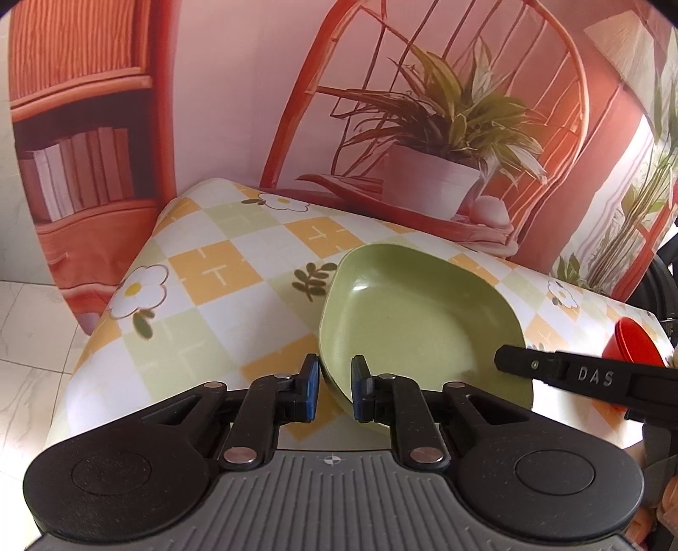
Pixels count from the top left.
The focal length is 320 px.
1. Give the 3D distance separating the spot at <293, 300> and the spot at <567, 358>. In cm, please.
18.4 cm
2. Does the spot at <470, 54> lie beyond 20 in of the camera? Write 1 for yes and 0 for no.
0
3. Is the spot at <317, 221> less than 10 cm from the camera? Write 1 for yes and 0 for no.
0
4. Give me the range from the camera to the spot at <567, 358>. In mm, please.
126 mm
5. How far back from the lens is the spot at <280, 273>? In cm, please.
24.9 cm
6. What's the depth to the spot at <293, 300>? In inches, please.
9.1 in
